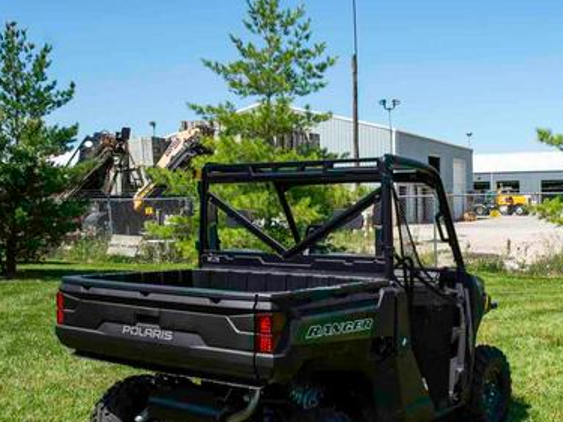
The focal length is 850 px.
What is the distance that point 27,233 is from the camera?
18.6 m

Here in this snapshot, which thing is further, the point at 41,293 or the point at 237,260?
the point at 41,293

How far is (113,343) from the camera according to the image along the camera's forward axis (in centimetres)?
465

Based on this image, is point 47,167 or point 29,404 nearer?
point 29,404

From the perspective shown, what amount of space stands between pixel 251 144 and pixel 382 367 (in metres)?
8.28

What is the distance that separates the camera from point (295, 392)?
15.2 feet

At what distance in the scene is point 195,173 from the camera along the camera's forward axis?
14.6 meters

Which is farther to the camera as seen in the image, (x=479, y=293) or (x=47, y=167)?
(x=47, y=167)

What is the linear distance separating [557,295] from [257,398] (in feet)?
35.5

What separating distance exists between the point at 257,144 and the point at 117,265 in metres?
9.68

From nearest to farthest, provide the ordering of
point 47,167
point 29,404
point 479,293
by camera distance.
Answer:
point 479,293
point 29,404
point 47,167

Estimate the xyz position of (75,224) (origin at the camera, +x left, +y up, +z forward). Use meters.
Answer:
(4.50, -0.31, 19.09)

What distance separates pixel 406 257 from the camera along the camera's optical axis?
4977mm

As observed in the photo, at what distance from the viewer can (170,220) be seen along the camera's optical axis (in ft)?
46.6

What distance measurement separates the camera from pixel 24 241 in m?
18.6

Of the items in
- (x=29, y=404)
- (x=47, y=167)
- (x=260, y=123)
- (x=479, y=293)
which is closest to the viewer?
(x=479, y=293)

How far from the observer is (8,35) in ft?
102

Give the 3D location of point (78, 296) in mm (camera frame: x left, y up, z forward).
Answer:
(1139, -484, 4878)

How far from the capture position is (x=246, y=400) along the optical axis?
4.45m

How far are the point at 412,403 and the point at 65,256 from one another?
797 inches

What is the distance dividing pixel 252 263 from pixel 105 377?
112 inches

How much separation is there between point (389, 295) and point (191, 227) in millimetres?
9476

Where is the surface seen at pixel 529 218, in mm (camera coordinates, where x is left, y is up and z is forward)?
(-12872, -382, 43739)
